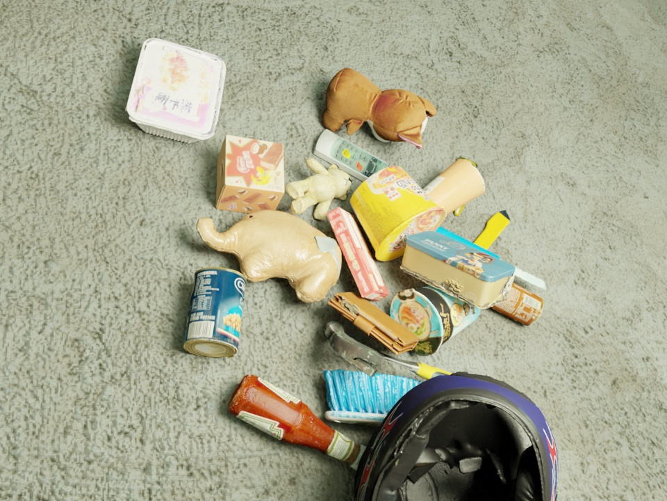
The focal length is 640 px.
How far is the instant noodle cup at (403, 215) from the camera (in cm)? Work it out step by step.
Edges: (375, 259), (443, 208)
Physical span ≈ 14.1 cm
Span in pixels = sqrt((443 - 375)^2 + (259 - 208)^2) = 85 px
Distance from the camera = focal length * physical span / span in pixels = 640 * 14.1 / 85 = 106.2 cm
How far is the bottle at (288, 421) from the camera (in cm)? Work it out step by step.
Edges: (234, 391), (359, 459)
Physical span ≈ 19.8 cm
Span in pixels = sqrt((359 - 234)^2 + (459 - 391)^2) = 142 px
Distance from the camera = focal length * physical span / span in pixels = 640 * 19.8 / 142 = 89.2 cm
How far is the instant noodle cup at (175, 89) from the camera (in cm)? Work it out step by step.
Edges: (190, 47), (166, 137)
Physical span ≈ 15.3 cm
Span in pixels = sqrt((190 - 166)^2 + (137 - 47)^2) = 93 px
Distance from the camera = focal length * physical span / span in pixels = 640 * 15.3 / 93 = 105.3 cm
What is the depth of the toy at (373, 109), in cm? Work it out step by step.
Edges: (325, 92), (424, 130)
Physical span ≈ 19.1 cm
Span in pixels = sqrt((424 - 325)^2 + (130 - 92)^2) = 106 px
Distance from the camera = focal length * physical span / span in pixels = 640 * 19.1 / 106 = 115.3 cm
